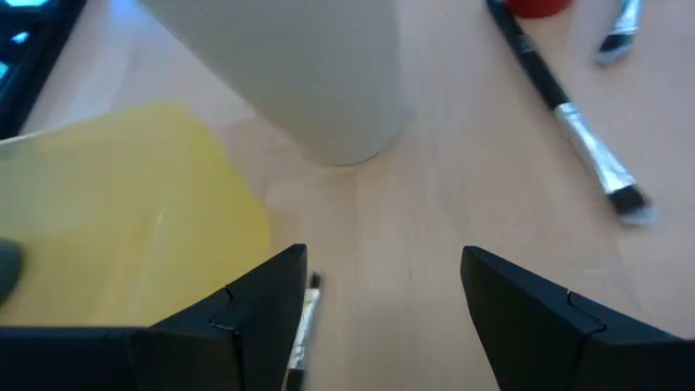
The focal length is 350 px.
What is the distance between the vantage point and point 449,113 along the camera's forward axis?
6.43 inches

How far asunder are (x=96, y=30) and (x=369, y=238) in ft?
1.160

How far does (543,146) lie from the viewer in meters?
0.142

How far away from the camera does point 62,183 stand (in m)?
0.170

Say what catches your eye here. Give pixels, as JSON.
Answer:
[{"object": "brush", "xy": [301, 325]}]

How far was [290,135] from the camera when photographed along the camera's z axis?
0.149 meters

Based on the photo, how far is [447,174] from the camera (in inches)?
5.92

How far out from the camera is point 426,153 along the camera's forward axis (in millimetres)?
158

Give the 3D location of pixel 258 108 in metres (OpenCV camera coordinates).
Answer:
(-0.034, -0.034, 0.130)

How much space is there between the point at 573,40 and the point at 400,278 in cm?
13.4

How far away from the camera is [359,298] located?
139 millimetres

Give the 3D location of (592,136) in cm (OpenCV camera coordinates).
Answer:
(9.2, -2.4, 13.3)

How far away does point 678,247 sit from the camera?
0.113 m

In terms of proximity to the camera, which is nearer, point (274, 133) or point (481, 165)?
point (481, 165)

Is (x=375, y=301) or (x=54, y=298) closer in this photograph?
(x=375, y=301)

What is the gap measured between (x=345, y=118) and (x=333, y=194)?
40 millimetres

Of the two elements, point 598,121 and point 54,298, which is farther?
point 54,298

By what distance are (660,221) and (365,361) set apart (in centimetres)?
11.3
